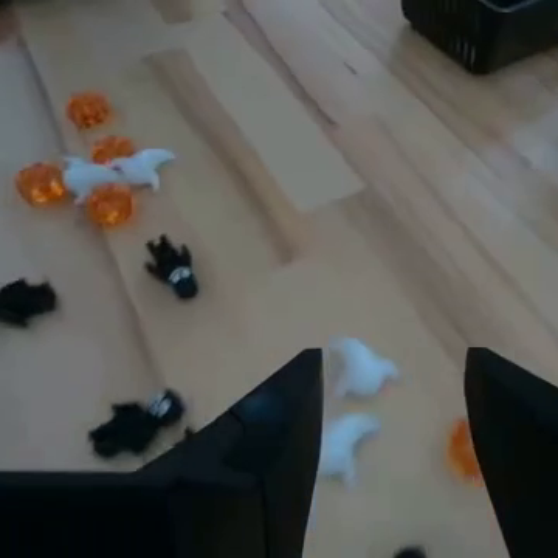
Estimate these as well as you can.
After the wrist spins the camera 180 degrees about its viewing axis, where does the orange pumpkin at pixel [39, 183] appear, left or right?
Right.

Relative to the gripper, which way, left or right in the camera view, is the orange pumpkin's sideways misalignment?
Left.

